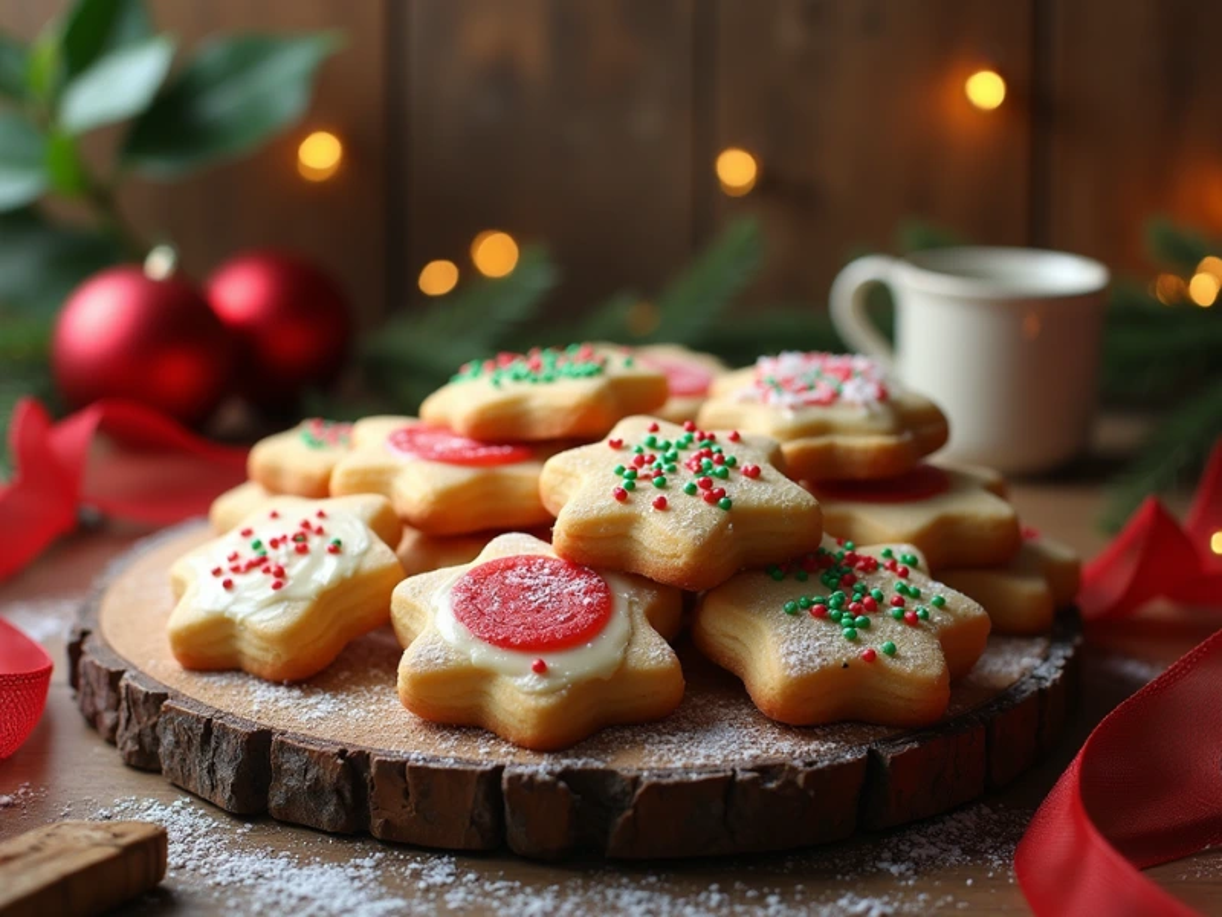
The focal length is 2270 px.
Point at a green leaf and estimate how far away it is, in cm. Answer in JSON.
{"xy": [226, 103], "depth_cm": 87.2}
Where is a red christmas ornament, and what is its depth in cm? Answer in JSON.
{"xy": [141, 344], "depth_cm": 81.2}
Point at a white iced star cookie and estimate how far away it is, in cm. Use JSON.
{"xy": [842, 636], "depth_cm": 58.2}
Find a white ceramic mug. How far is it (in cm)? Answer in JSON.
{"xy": [990, 346], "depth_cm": 78.8}
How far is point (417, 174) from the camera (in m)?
0.940
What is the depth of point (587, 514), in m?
0.589
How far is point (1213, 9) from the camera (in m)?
0.885
